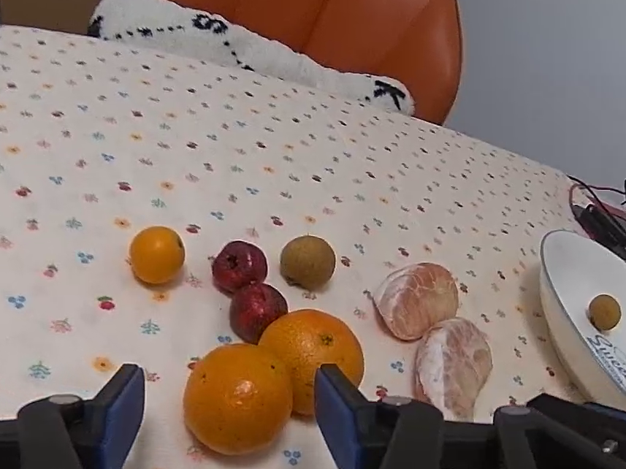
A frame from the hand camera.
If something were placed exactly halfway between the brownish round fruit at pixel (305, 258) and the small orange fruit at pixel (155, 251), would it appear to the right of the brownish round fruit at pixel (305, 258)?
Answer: no
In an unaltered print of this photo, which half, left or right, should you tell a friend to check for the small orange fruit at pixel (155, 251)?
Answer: left
